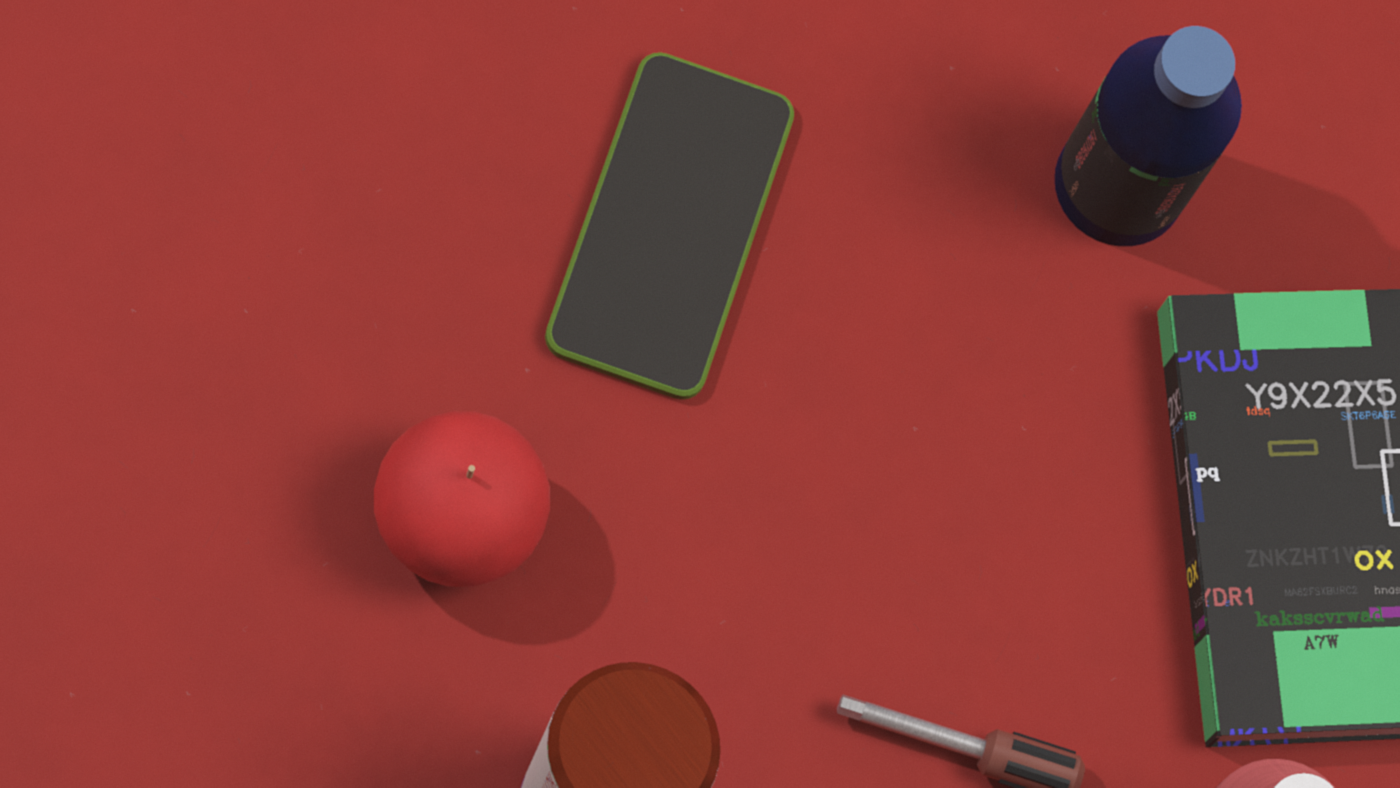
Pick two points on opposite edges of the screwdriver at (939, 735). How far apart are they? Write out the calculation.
Actual size ≈ 10.3 cm
Endpoints: (839, 703), (1081, 781)
Size in the image = sqrt((1081 - 839)^2 + (781 - 703)^2) = 254 px
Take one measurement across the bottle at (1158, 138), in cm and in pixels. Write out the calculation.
Actual size ≈ 5.6 cm
Endpoints: (1094, 95), (1208, 171)
Size in the image = sqrt((1208 - 1094)^2 + (171 - 95)^2) = 137 px
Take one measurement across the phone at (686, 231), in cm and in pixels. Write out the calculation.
Actual size ≈ 6.9 cm
Endpoints: (592, 198), (747, 253)
Size in the image = sqrt((747 - 592)^2 + (253 - 198)^2) = 164 px
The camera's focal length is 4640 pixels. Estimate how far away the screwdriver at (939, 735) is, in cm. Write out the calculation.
Depth = focal length * actual size / size in the image = 4640 * 10.3 / 254 = 188.2 cm
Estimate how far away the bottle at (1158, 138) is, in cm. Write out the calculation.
Depth = focal length * actual size / size in the image = 4640 * 5.6 / 137 = 189.7 cm
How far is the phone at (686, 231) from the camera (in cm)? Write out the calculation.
Depth = focal length * actual size / size in the image = 4640 * 6.9 / 164 = 195.2 cm
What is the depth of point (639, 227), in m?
1.934
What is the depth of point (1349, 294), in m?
1.955
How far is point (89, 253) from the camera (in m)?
1.906
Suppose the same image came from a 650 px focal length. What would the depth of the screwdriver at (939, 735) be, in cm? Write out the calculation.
Depth = focal length * actual size / size in the image = 650 * 10.3 / 254 = 26.4 cm
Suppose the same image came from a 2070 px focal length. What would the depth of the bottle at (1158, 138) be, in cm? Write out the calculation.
Depth = focal length * actual size / size in the image = 2070 * 5.6 / 137 = 84.6 cm
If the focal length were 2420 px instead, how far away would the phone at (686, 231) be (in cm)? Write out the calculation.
Depth = focal length * actual size / size in the image = 2420 * 6.9 / 164 = 101.8 cm
